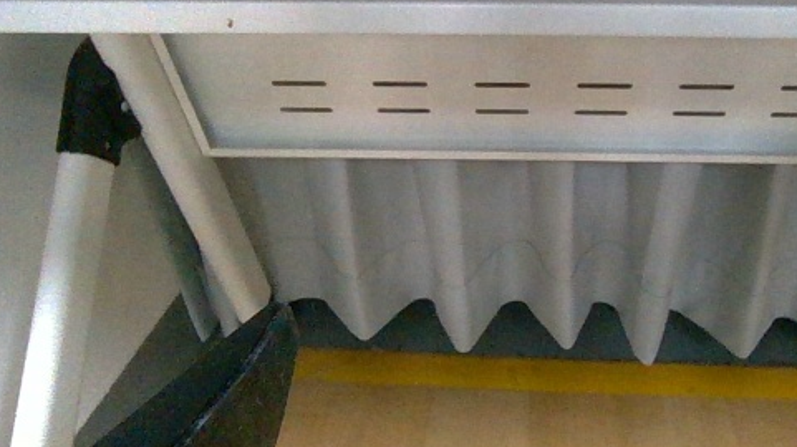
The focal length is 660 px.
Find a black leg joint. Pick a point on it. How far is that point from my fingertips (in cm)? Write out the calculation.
Where the fingertips would meet: at (549, 307), depth ≈ 10.2 cm
Black leg joint: at (93, 100), depth ≈ 50.6 cm
Forward = object depth - fingertip depth = 50.6 - 10.2 = 40.4 cm
Right of the fingertips ≈ -31.6 cm
Down from the fingertips ≈ -7.4 cm
Total distance = sqrt(forward^2 + right^2 + down^2) = sqrt(40.4^2 + (-31.6)^2 + (-7.4)^2) = 51.8 cm
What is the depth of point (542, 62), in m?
0.556
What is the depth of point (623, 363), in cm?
81.3
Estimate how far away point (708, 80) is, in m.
0.561
